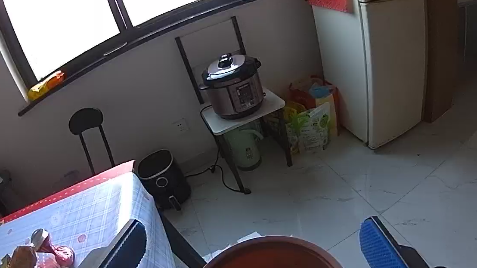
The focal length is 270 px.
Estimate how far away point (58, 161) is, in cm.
133.6
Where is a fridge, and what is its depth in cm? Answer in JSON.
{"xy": [373, 48], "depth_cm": 107.7}
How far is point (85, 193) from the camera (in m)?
0.62
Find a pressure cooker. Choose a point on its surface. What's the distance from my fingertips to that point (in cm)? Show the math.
Where the fingertips would meet: at (253, 217), depth ≈ 12.9 cm
Pressure cooker: at (232, 85), depth ≈ 116.3 cm
Forward = object depth - fingertip depth = 116.3 - 12.9 = 103.4 cm
Right of the fingertips ≈ -8.5 cm
Down from the fingertips ≈ -29.5 cm
Distance = sqrt(forward^2 + right^2 + down^2) = sqrt(103.4^2 + (-8.5)^2 + (-29.5)^2) = 107.9 cm
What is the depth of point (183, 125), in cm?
159.8
